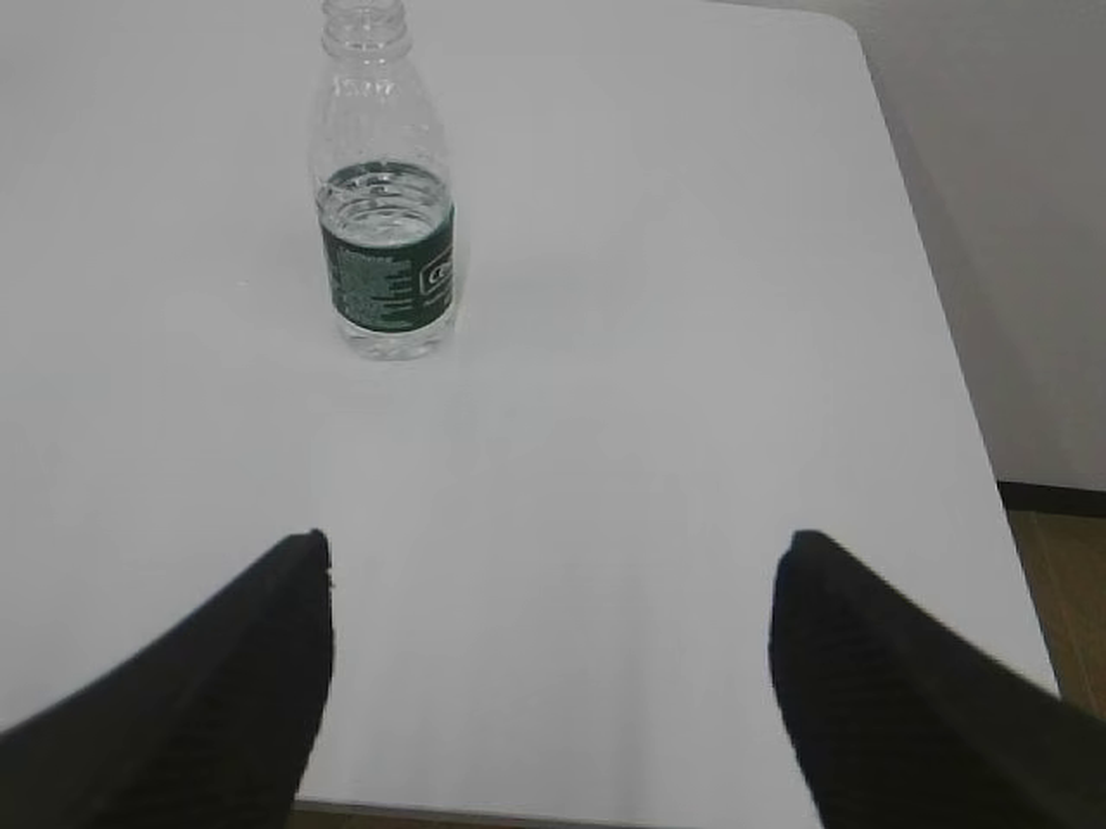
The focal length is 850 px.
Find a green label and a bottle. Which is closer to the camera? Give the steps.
Green label: pixel (386, 289), depth ~ 37.8 cm
Bottle: pixel (377, 137), depth ~ 33.6 cm
Comparison: 33.6 < 37.8
Closer: bottle
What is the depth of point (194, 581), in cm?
34.3
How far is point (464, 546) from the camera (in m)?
0.36
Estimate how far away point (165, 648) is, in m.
0.08
